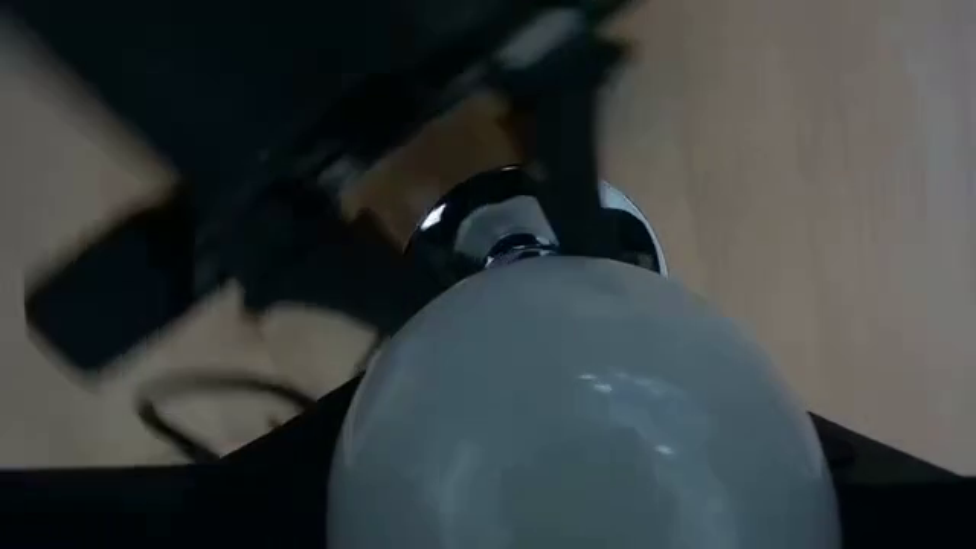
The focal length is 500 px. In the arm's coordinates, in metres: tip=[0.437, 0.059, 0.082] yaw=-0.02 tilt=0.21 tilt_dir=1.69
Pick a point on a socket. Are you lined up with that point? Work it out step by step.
Socket: pixel (526, 229)
Going straight down, the gripper lands at: (542, 361)
Gap right in the image ≈ -0.002 m
Gap up in the image ≈ 0.026 m
Image right, in the arm's axes = (cos(yaw), sin(yaw)) = (cos(-0.02), sin(-0.02)) = (1.000, -0.020)
Image up, in the arm's axes = (-sin(yaw), cos(yaw)) = (0.020, 1.000)
Move = gap right × image right + gap up × image up = -0.002 × (1.000, -0.020) + 0.026 × (0.020, 1.000) = (-0.001, 0.026) m
New position = tip + move = (0.437, 0.059) + (-0.001, 0.026) = (0.436, 0.085) m
Distance to move = √((-0.001)² + 0.026²) = 0.026 m
Lined up (within 0.02 m)? 0.026 ≥ 0.02, so no
